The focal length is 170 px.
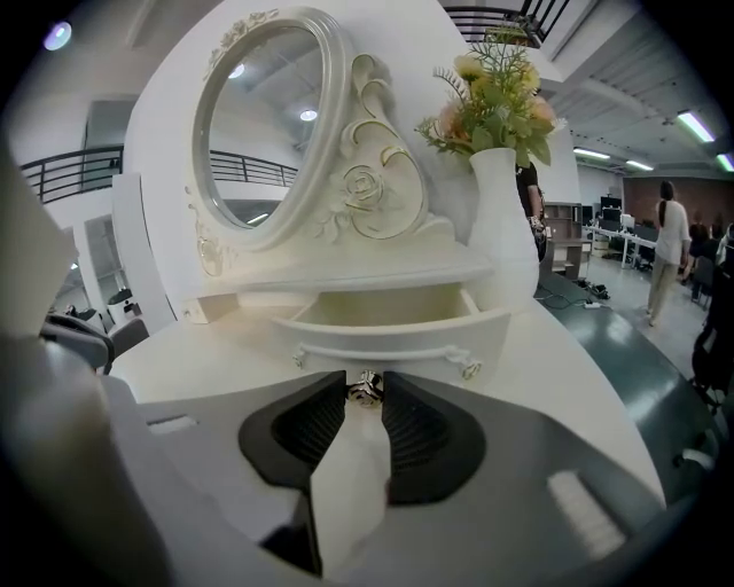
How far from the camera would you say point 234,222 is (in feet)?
1.251

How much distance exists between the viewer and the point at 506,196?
166 mm

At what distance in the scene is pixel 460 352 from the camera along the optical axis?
0.322 ft

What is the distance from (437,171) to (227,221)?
50.8 cm

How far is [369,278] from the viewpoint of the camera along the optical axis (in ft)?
0.502

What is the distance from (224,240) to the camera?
38.1 cm

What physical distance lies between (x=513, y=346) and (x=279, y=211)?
0.424 meters

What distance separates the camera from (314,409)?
7.1 centimetres

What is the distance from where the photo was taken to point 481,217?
7.85 inches

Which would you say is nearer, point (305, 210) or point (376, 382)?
point (376, 382)

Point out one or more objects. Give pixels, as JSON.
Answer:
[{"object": "open drawer", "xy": [395, 334]}]

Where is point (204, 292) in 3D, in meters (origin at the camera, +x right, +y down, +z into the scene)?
(-0.358, 0.009, 0.305)

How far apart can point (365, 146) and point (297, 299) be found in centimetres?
33.1

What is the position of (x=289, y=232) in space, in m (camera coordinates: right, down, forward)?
(-0.149, -0.112, 0.316)

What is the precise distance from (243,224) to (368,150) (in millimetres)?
346

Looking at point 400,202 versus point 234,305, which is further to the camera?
point 234,305

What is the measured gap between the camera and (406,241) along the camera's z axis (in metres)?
0.262
